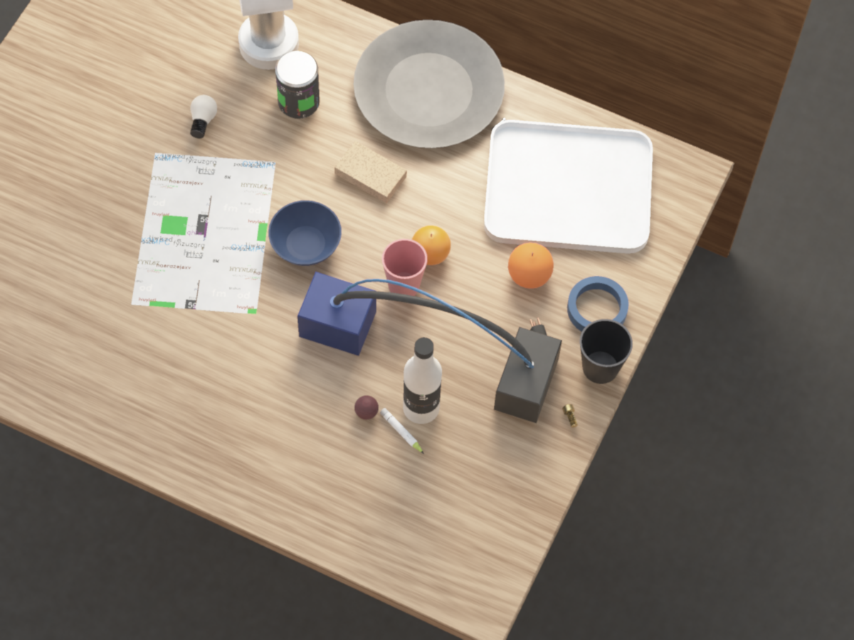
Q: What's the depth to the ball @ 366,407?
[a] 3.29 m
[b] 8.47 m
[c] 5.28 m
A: a
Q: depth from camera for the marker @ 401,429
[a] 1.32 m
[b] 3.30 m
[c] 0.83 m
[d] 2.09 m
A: b
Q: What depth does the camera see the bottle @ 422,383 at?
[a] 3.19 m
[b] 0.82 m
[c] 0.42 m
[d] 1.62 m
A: a
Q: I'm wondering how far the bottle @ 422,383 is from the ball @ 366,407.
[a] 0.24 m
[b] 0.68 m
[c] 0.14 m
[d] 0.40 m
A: c
